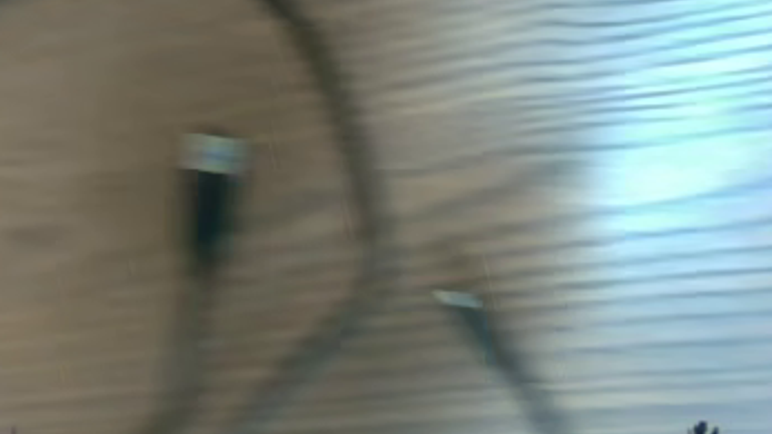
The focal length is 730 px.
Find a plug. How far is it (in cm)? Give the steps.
Location: (214, 154)
Edges: (214, 134), (214, 268)
Apparent span = 268 - 134 = 134 px
Physical span ≈ 4.7 cm
Depth = focal length · physical span / apparent span = 730 · 4.7 / 134 = 25.6 cm
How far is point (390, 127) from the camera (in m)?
0.234
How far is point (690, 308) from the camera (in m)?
0.224
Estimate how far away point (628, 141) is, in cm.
22.0
